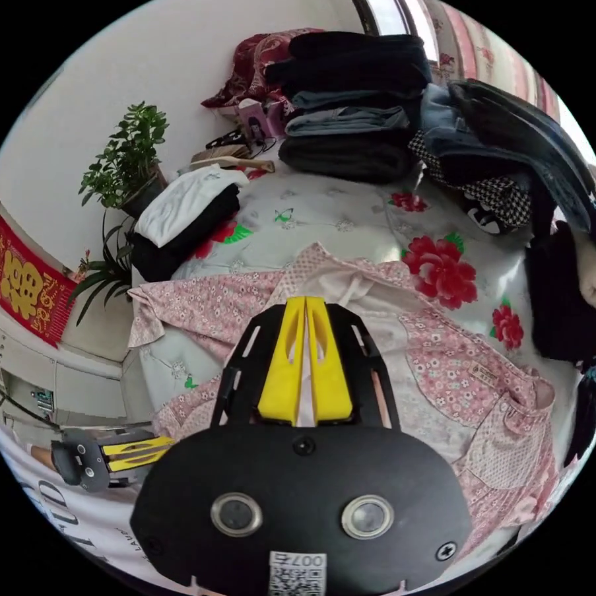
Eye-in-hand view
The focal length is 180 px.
* **the spot at x=368, y=185 camera distance:** 31.4 cm
* **the spot at x=347, y=225 camera range:** 27.7 cm
* **estimated depth of the spot at x=433, y=201:** 26.4 cm
* **depth to the spot at x=364, y=146:** 27.6 cm
* **the spot at x=405, y=177 depth:** 30.8 cm
